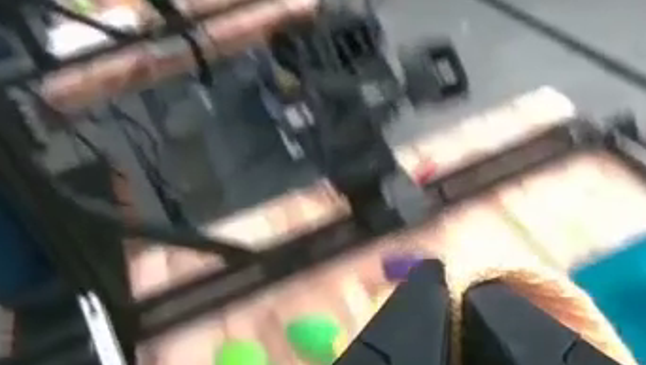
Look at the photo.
Work out how far pixel x=626, y=284 is from the camera's viewpoint.
=> 26.4 inches
Out of pixel x=641, y=52 and pixel x=108, y=161, which is closer in?
=> Pixel x=108, y=161
Which is nearer to us in this shot, pixel x=57, y=216 or pixel x=388, y=201?
=> Pixel x=57, y=216
depth of pixel x=259, y=282
=> 33.9 inches
Tell me how far into the scene pixel x=157, y=288 sits, measured from the camera.
=> 35.9 inches
Find the real distance, not the image one, between pixel x=259, y=282 and pixel x=157, y=288.
=> 6.1 inches
